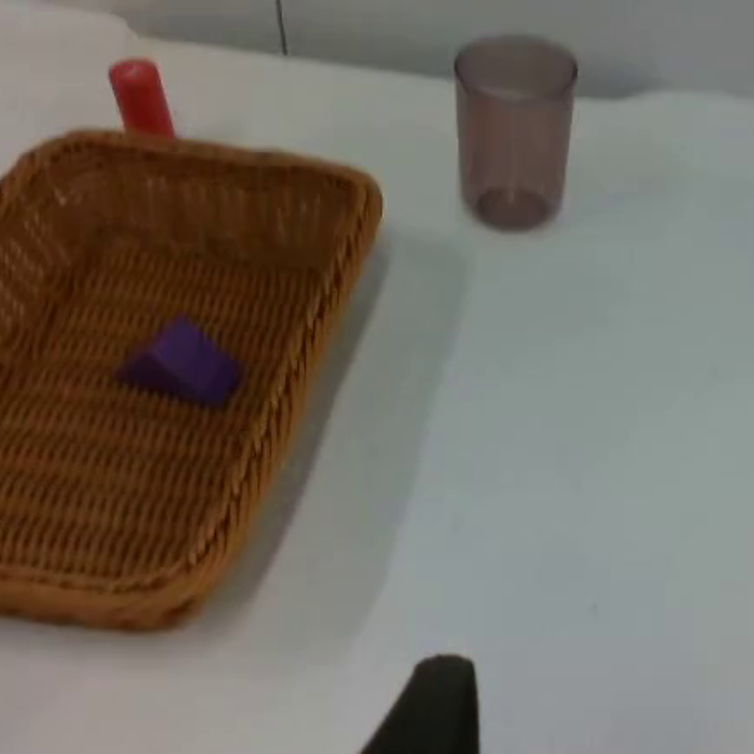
Prompt: For a 3.6 inches opening, is the cup at (514, 132) narrow enough?
Response: yes

Prompt: Judging from the image, how far is the cup at (514, 132) from the basket at (87, 467)? No need to be exact.
Response: 11 inches

Prompt: Looking at this picture, how long is the cup at (514, 132)? No need to be exact.
Response: 4 inches

